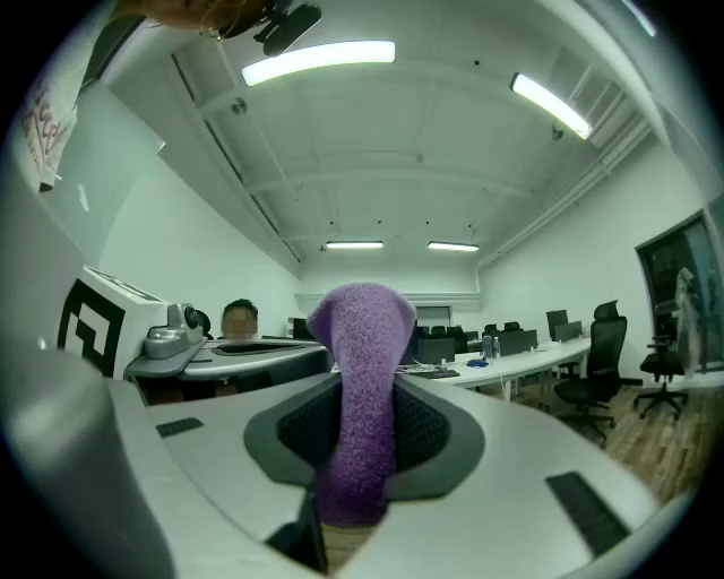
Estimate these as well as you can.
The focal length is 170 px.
Find the distance between the spot at pixel (278,243) and the camera. Give it in feet. Roughly is fine.
13
What's the as-the-crow-flies distance from the spot at pixel (341,163) to the spot at pixel (440,368) (feet)? Roughly is fine.
10
How far does the spot at pixel (500,320) lie from the point of view of this shot (feet)? Roughly is fine.
12
From the spot at pixel (388,154), how far is the spot at pixel (278,243) (feet)? Roughly is fine.
10
